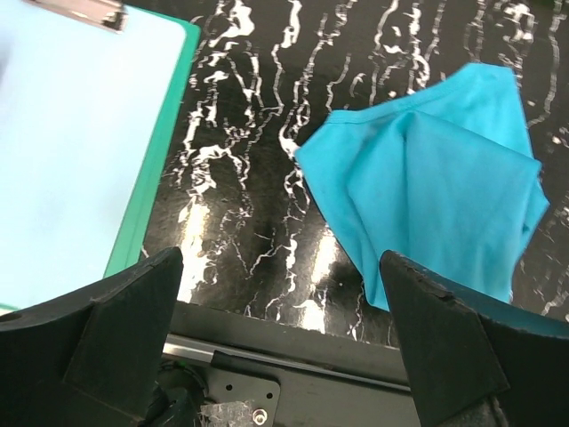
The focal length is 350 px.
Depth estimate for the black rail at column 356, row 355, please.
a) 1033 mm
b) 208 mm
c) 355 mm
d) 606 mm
c) 355 mm
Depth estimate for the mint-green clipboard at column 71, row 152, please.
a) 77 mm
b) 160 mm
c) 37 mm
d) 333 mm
d) 333 mm
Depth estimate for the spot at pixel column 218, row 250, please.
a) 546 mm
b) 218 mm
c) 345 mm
c) 345 mm
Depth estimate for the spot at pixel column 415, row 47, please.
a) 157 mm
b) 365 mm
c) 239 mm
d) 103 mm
b) 365 mm
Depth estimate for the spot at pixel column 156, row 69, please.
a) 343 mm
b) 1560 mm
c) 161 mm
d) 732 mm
a) 343 mm
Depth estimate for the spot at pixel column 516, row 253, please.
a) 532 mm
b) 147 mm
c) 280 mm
c) 280 mm
